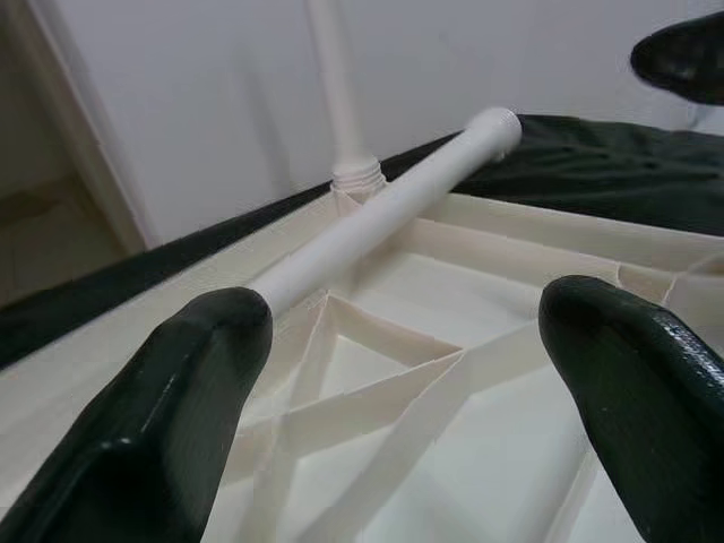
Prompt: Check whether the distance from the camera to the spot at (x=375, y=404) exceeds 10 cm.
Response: yes

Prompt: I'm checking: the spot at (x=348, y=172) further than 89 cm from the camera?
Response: no

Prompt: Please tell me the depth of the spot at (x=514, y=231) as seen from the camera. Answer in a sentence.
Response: It's about 34.3 cm away.

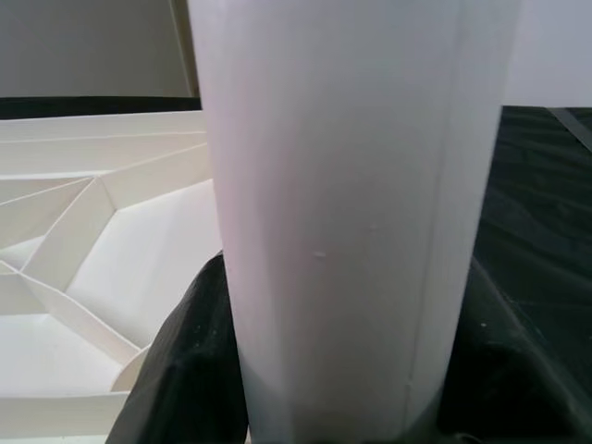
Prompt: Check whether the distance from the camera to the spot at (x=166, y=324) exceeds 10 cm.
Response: no

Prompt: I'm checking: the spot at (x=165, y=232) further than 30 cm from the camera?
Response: no

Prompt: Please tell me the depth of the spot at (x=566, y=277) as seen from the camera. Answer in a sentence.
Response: It's about 23.5 cm away.

